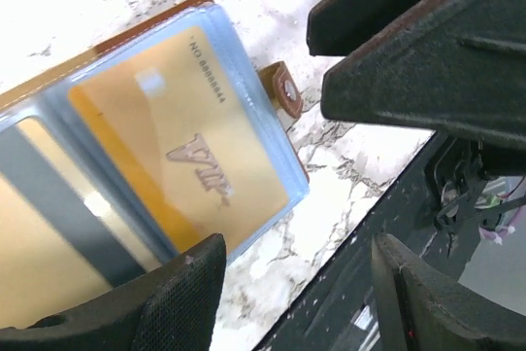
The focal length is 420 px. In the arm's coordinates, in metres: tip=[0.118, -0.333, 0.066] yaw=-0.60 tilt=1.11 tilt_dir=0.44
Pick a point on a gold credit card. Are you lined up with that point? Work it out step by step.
Gold credit card: at (21, 245)
Spot straight below the gripper: (205, 231)
Gap right in the picture ≈ -0.072 m
Gap up in the picture ≈ 0.001 m
Picture right, in the arm's axes = (cos(yaw), sin(yaw)) = (cos(-0.60), sin(-0.60)) = (0.825, -0.565)
Picture up, in the arm's axes = (-sin(yaw), cos(yaw)) = (0.565, 0.825)
Move = gap right × picture right + gap up × picture up = -0.072 × (0.825, -0.565) + 0.001 × (0.565, 0.825) = (-0.059, 0.042) m
Goal = tip + move = (0.118, -0.333) + (-0.059, 0.042) = (0.059, -0.291) m
Distance to move = √((-0.059)² + 0.042²) = 0.072 m
Lined up (within 0.02 m)? 0.072 ≥ 0.02, so no
